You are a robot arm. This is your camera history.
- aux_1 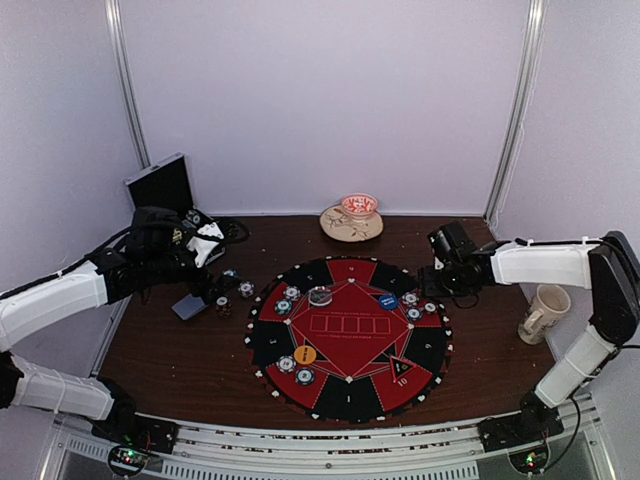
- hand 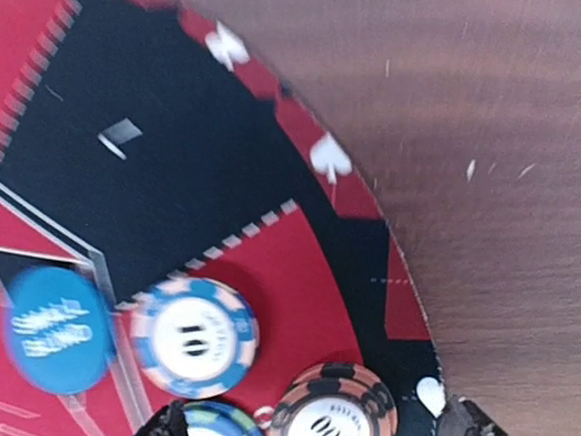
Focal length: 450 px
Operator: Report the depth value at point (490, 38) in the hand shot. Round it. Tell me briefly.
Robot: Close to 6in.
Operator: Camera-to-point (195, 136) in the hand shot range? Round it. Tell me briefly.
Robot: Roughly 6in from the viewpoint.
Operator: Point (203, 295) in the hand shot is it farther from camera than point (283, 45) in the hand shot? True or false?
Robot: false
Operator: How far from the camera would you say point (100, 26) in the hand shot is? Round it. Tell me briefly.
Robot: Around 7in.
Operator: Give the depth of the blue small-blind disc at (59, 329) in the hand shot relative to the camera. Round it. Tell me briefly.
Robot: 6in, roughly.
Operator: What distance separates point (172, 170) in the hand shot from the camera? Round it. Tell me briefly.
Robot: I'd estimate 6in.
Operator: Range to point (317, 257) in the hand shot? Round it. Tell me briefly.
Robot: I'd say 6in.
